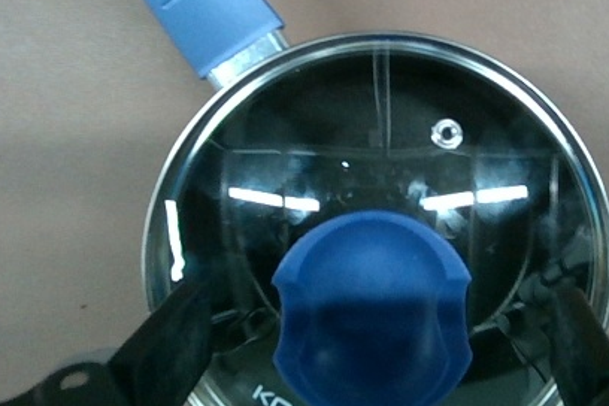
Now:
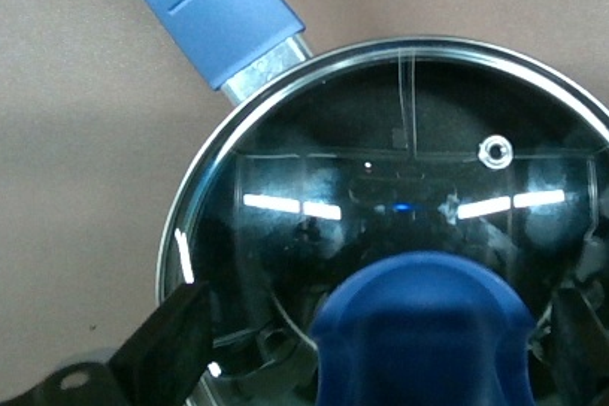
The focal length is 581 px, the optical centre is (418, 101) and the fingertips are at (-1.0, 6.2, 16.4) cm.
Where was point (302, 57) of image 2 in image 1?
[279, 49]
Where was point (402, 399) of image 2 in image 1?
[354, 343]
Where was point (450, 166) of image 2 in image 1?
[418, 161]
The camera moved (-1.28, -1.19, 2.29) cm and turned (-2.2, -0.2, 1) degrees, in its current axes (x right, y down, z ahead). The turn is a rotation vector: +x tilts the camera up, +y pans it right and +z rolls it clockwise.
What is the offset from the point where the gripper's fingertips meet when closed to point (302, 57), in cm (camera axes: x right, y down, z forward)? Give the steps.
In image 1: (279, 49)
Lens distortion: small
Without the rotation = (279, 49) rotated by (2.2, 0.2, -1) degrees = (279, 29)
Disparity in y = 29 - 57 = -28 px
Pixels from centre = 29 - 101 = -72 px
Depth = (focal length * move down - pixels from centre * move ahead) / disparity = (581 * (-1.19) - (-72) * 2.29) / (-28) = (-691.39 - (-164.88)) / (-28) = -526.51 / (-28) = 18.8 cm
Right of the camera = (x - centre x) * depth / focal length = (302 - 418) * 18.8 / 581 = -3.8 cm
Down from the camera = (y - centre y) * depth / focal length = (57 - 101) * 18.8 / 581 = -1.4 cm
From the fingertips = (right, down, depth) - fingertips = (-3.8, -1.4, 18.8) - (-1.0, 6.2, 16.4) = (-2.8, -7.6, 2.4) cm
Between the fingers? no
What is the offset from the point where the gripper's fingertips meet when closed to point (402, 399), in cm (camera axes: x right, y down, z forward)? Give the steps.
In image 1: (354, 343)
Lens distortion: small
Without the rotation = (354, 343) rotated by (2.2, 0.2, -1) degrees = (361, 318)
Disparity in y = 318 - 399 = -81 px
Pixels from centre = 318 - 101 = 217 px
Depth = (focal length * move down - pixels from centre * move ahead) / disparity = (581 * (-1.19) - 217 * 2.29) / (-81) = (-691.39 - 496.93) / (-81) = -1188.32 / (-81) = 14.7 cm
Right of the camera = (x - centre x) * depth / focal length = (402 - 418) * 14.7 / 581 = -0.4 cm
Down from the camera = (y - centre y) * depth / focal length = (399 - 101) * 14.7 / 581 = 7.5 cm
From the fingertips = (right, down, depth) - fingertips = (-0.4, 7.5, 14.7) - (-1.0, 6.2, 16.4) = (0.6, 1.3, -1.7) cm
Between the fingers? maybe
